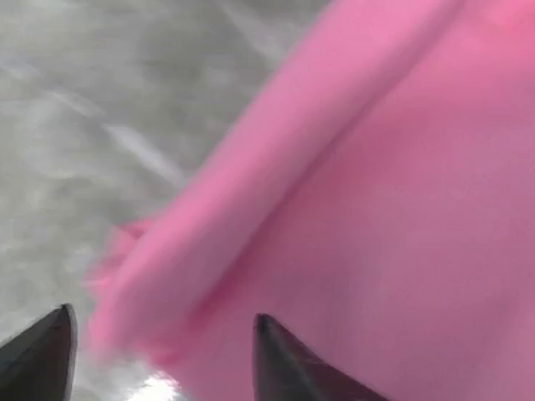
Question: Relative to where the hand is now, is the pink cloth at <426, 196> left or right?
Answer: Right

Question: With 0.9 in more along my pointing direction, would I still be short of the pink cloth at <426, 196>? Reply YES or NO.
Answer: YES

